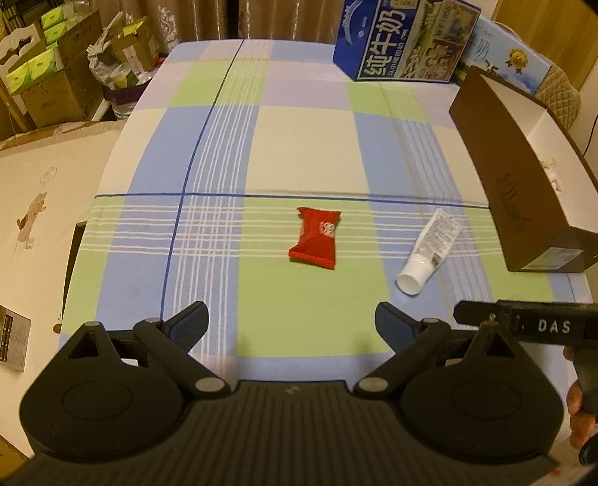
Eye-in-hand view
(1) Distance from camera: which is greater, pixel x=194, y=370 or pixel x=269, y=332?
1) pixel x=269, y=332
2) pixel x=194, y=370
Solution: 1)
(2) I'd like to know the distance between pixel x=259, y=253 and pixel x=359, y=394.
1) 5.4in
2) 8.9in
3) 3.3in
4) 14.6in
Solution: 2)
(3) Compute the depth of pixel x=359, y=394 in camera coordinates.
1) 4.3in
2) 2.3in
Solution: 2)
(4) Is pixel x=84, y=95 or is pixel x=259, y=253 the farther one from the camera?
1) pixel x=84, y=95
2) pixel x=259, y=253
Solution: 1)
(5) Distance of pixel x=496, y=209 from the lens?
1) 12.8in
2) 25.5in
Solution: 1)
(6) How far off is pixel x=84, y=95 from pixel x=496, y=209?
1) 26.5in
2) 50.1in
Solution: 2)
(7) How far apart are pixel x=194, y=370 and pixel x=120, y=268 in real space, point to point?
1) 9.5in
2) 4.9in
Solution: 1)
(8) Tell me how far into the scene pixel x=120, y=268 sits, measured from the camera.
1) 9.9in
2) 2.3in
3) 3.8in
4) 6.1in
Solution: 1)
